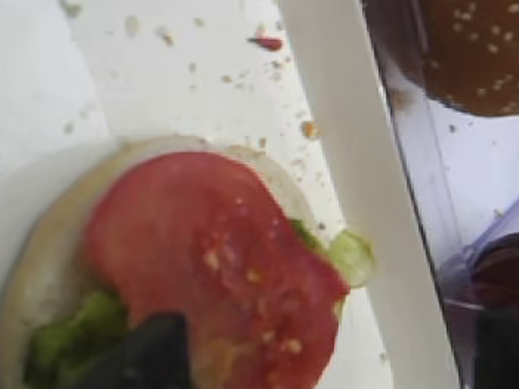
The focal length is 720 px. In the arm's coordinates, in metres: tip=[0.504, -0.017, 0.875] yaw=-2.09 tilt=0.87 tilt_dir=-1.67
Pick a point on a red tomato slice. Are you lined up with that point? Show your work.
Red tomato slice: pixel (210, 277)
Going straight down, the gripper lands at: (155, 317)
Offset right in the image ≈ 0.014 m
Offset up in the image ≈ 0.007 m
Image right, in the arm's axes = (cos(yaw), sin(yaw)) = (cos(-2.09), sin(-2.09)) = (-0.496, -0.868)
Image up, in the arm's axes = (-sin(yaw), cos(yaw)) = (0.868, -0.496)
Move = offset right · image right + offset up · image up = 0.014 · (-0.496, -0.868) + 0.007 · (0.868, -0.496) = (-0.001, -0.016) m
Target = tip + move = (0.504, -0.017) + (-0.001, -0.016) = (0.503, -0.033) m
Distance to move = √((-0.001)² + (-0.016)²) = 0.016 m
Lined up (within 0.02 m)? 0.016 < 0.02, so yes
